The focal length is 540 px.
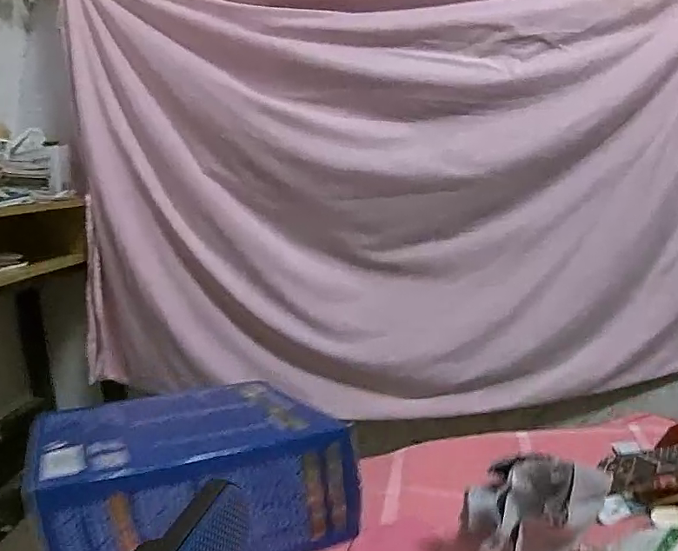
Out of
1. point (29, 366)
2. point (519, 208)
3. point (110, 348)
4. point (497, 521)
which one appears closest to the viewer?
point (497, 521)

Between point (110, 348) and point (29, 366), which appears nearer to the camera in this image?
point (110, 348)

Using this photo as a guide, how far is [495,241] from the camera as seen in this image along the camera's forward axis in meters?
1.104

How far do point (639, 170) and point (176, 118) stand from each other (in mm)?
1044

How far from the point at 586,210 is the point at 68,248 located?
1207 millimetres

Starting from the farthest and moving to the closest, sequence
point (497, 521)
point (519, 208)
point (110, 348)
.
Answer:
point (110, 348) > point (519, 208) > point (497, 521)

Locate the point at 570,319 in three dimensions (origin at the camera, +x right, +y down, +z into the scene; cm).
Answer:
(50.1, 9.2, 108.1)

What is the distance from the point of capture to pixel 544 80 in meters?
1.018

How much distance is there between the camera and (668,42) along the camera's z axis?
37.73 inches

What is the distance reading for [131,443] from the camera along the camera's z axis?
0.871 ft

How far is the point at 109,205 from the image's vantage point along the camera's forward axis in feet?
3.801

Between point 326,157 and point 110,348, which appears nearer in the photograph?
point 326,157

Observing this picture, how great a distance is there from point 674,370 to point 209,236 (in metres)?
1.122

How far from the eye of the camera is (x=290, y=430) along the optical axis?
0.937 ft

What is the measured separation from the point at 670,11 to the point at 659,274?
637 mm

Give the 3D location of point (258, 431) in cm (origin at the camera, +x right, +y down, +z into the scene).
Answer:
(-4.7, 8.4, 28.5)

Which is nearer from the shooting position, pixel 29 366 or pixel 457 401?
pixel 457 401

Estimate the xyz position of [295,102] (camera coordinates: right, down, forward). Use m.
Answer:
(-0.106, -0.368, 1.109)

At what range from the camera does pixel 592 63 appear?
3.271ft

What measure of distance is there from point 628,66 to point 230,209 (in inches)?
36.35

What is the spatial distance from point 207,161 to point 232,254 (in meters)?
0.218

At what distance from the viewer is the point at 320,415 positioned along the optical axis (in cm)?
30.9

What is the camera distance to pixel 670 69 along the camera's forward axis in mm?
972
